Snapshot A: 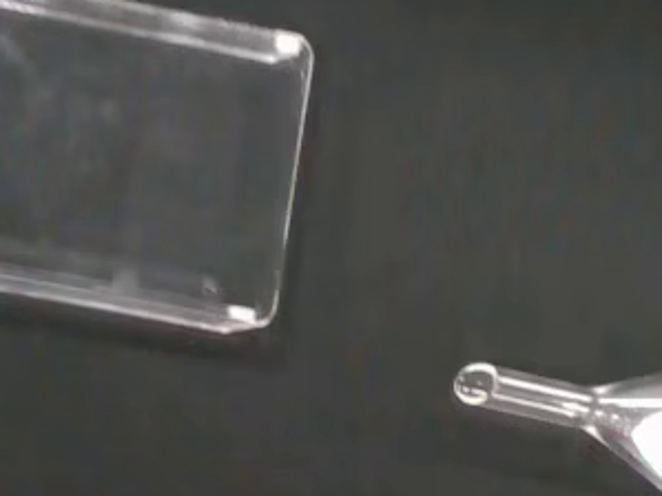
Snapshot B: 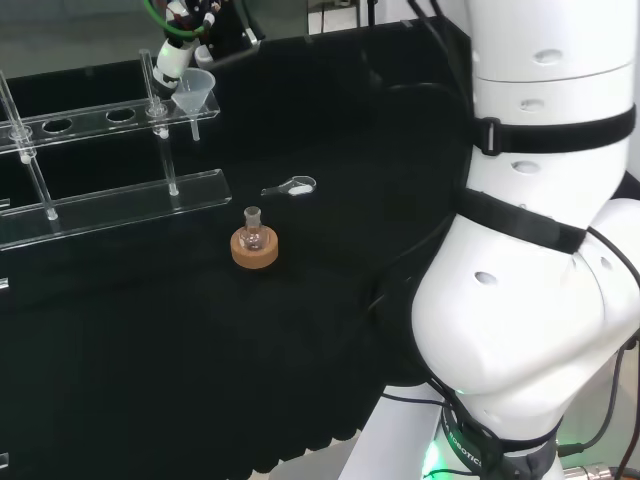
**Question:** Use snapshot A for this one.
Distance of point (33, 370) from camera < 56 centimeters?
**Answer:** Yes.

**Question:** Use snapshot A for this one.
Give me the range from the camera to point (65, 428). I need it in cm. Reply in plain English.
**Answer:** As far as I can tell, point (65, 428) is 35.2 centimeters from the camera.

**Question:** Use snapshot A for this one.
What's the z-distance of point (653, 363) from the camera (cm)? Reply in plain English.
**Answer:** The camera is separated from point (653, 363) by 39.4 centimeters.

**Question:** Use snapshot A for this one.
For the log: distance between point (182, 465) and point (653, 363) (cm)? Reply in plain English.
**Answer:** The straight-line distance between point (182, 465) and point (653, 363) is 13.9 centimeters.

